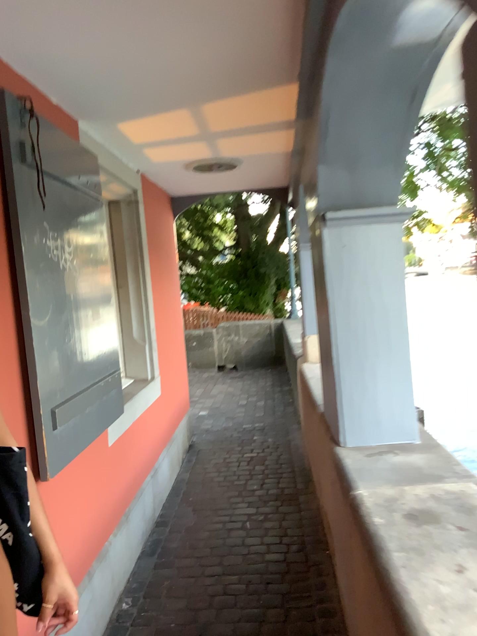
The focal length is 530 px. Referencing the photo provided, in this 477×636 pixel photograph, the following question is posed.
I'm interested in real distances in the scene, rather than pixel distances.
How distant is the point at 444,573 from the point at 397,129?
1.32 m

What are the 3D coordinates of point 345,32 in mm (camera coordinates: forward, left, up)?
(1275, -261, 674)

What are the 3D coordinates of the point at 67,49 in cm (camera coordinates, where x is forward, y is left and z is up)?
(171, 55, 85)

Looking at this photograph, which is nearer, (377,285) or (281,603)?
(377,285)

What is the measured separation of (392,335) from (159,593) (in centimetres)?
156

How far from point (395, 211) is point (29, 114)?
1334mm

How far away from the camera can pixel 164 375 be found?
3863 millimetres

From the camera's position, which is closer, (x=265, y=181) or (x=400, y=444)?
(x=400, y=444)

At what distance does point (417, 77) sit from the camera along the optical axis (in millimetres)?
1511

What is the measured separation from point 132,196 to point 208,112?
1.08 metres

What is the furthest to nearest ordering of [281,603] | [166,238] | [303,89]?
[166,238] → [281,603] → [303,89]

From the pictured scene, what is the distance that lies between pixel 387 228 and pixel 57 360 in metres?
1.30

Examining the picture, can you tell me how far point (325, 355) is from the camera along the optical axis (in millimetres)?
2436

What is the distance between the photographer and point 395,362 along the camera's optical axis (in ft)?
6.80

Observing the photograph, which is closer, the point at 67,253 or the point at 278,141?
the point at 67,253

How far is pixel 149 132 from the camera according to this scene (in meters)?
2.71

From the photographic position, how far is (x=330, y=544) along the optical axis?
252cm

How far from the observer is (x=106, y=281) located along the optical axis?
8.26ft

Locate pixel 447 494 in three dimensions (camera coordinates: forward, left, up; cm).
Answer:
(158, -63, -55)

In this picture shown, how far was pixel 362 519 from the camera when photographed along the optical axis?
1.49 metres

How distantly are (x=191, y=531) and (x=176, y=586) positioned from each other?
504 mm

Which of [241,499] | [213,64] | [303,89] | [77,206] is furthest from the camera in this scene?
[241,499]

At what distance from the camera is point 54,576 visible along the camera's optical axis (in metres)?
1.06
